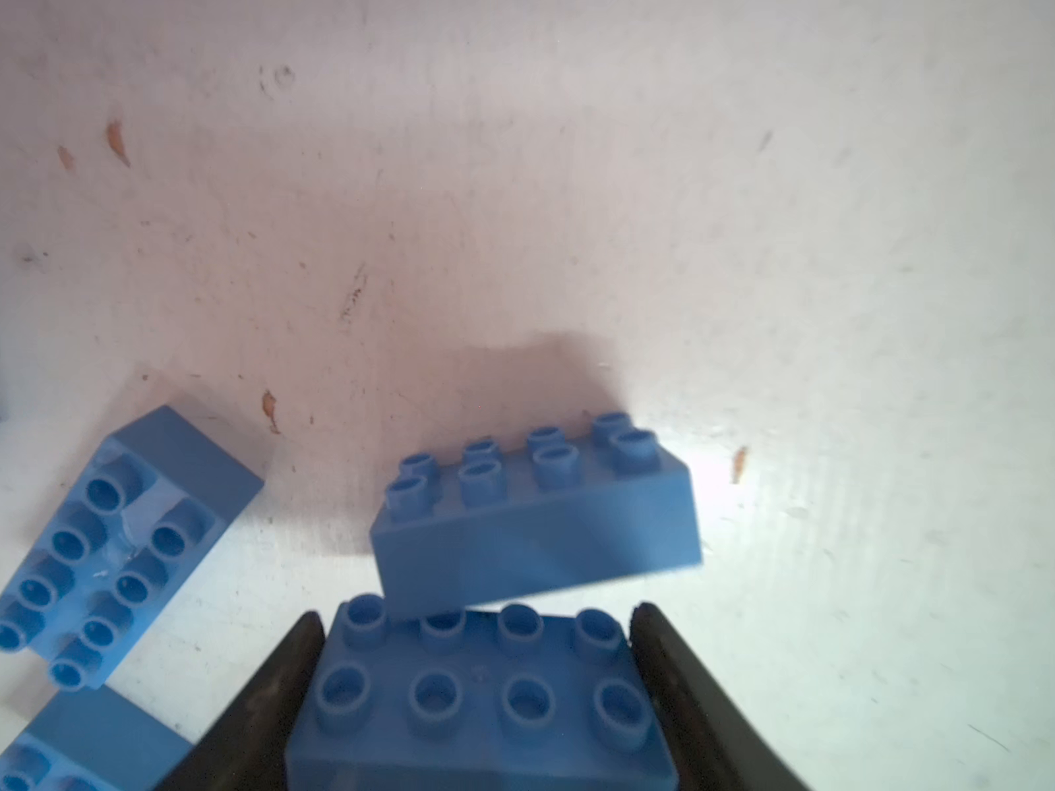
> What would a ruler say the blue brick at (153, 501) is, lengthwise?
6.5 centimetres
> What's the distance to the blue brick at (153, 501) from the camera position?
9.9 centimetres
